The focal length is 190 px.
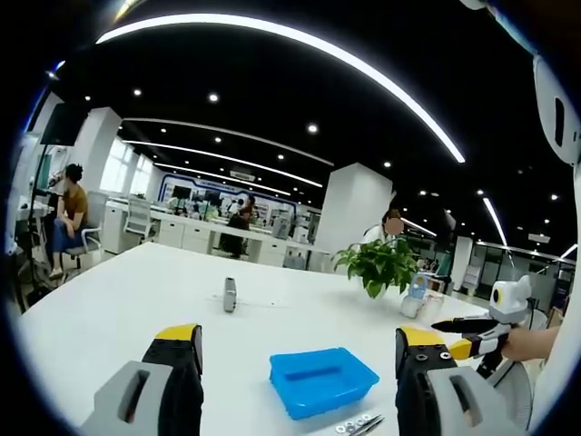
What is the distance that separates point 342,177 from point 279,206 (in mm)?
2425

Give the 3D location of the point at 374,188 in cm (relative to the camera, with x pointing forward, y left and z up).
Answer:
(318.7, -131.2, 83.7)

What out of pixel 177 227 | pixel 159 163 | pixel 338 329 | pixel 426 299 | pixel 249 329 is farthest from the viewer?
pixel 159 163

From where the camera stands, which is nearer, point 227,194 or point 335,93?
point 335,93

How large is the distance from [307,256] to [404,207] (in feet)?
9.78

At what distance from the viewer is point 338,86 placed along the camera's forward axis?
1684mm

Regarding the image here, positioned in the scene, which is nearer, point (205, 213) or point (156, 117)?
point (156, 117)

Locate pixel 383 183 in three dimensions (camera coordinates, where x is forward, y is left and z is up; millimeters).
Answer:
(3245, -1533, 972)

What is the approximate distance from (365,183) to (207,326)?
3.26m

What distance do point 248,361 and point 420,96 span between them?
84.62 inches

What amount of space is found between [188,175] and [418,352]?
248.80 inches

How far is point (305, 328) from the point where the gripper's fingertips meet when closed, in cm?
44.0

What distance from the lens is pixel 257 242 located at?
304.0cm

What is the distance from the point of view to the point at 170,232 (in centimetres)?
214.0

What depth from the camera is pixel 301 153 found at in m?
3.65

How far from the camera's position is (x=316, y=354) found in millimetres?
312

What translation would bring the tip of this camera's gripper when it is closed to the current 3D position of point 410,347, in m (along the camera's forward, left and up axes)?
(-0.039, -0.055, -0.001)

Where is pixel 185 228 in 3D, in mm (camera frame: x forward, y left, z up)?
(2226, 1545, 91)

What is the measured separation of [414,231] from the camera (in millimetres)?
4780

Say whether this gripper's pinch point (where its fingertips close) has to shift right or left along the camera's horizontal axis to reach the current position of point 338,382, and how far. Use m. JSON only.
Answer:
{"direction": "right", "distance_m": 0.067}

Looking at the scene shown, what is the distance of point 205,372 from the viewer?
23.3 centimetres

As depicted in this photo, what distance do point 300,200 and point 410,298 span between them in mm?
4881

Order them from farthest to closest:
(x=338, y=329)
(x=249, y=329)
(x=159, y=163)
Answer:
(x=159, y=163), (x=338, y=329), (x=249, y=329)

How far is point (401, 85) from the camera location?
107.1 cm

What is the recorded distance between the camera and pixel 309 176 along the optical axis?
199.67 inches

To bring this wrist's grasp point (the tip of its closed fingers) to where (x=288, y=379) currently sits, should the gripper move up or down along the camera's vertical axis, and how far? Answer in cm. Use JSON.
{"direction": "down", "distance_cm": 20.2}
